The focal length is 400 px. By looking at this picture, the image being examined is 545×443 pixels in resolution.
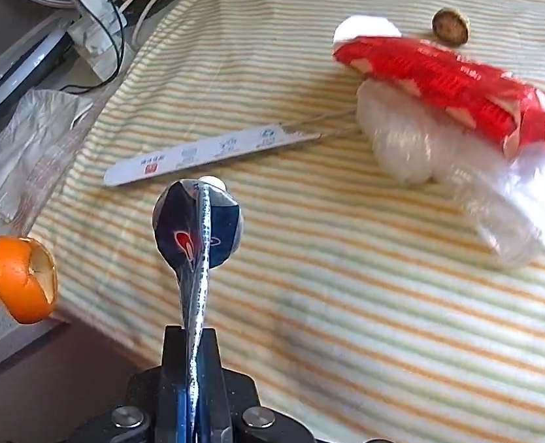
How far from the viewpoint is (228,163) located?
0.290 meters

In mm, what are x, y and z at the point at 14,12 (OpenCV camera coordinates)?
(-429, -381, 529)

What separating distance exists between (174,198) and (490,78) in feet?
0.601

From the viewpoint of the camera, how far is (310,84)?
1.001ft

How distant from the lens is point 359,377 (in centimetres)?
18.5

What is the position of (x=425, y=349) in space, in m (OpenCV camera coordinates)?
(0.077, 0.060, 0.179)

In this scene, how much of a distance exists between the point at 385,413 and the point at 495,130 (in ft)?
0.462

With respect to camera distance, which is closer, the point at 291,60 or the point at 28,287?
the point at 28,287

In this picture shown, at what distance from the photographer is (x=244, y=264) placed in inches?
9.63

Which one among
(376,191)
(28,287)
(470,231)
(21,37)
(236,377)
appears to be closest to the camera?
(236,377)

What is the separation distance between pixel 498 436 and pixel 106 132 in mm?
390

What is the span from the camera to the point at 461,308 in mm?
183

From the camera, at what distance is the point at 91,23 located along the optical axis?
0.430m

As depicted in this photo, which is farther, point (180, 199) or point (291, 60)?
point (291, 60)

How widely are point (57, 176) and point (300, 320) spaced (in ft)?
0.927

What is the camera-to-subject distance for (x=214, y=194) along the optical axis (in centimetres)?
12.5

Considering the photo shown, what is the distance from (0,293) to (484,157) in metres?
0.251

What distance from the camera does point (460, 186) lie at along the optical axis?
0.197m

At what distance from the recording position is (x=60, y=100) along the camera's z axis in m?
0.445

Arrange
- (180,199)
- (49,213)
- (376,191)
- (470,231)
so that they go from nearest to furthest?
(180,199)
(470,231)
(376,191)
(49,213)

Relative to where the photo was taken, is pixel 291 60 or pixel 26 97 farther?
pixel 26 97

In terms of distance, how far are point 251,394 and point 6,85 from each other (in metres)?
0.524

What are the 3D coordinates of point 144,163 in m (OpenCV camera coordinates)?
(-0.096, -0.045, 0.293)
